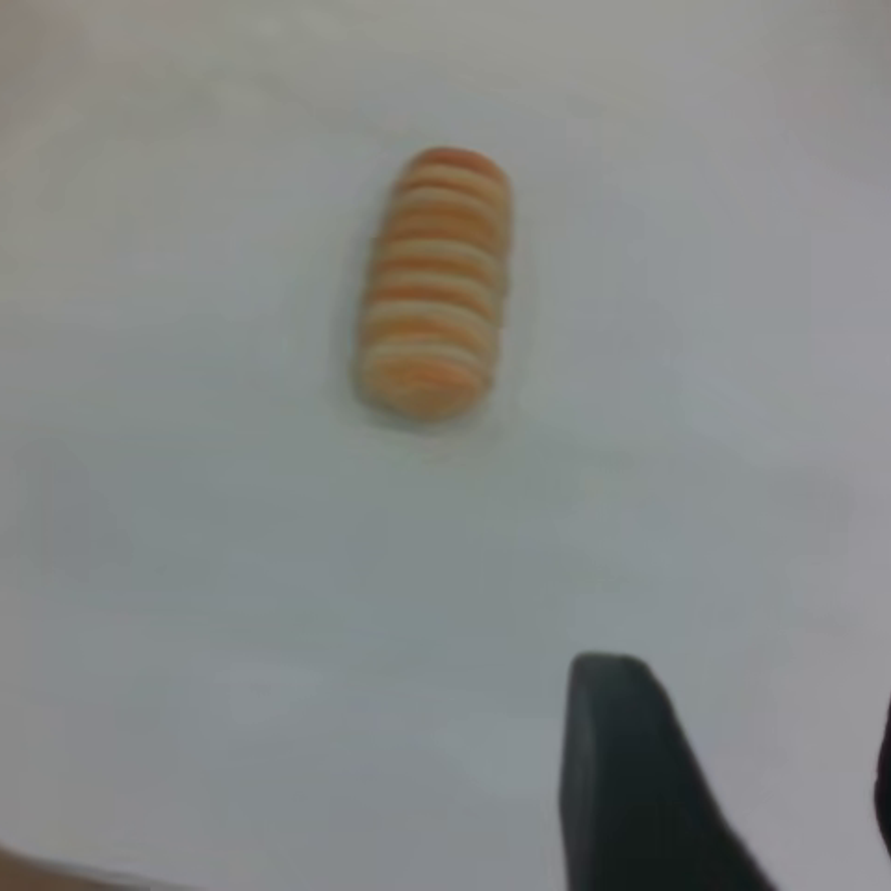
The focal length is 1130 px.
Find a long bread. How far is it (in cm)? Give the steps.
Location: (435, 281)
Edge pixels: (365, 275), (507, 294)
Size in the image = sqrt((507 - 365)^2 + (294 - 275)^2) = 143 px
Physical size: about 6.3 cm
Distance from the camera = focal length * physical size / size in the image = 1130 * 6.3 / 143 = 49.8 cm
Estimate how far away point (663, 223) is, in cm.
57.2
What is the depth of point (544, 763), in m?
0.43
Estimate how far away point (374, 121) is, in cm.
59.3
